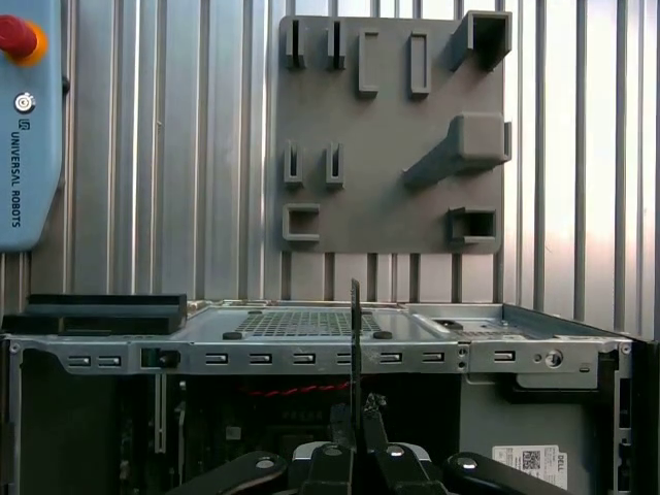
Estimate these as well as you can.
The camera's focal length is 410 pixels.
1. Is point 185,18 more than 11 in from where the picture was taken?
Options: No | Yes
Yes
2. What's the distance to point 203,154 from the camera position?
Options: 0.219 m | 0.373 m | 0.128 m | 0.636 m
0.373 m
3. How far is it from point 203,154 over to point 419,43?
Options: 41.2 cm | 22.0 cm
22.0 cm
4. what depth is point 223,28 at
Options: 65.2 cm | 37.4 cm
37.4 cm
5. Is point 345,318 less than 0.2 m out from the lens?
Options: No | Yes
No
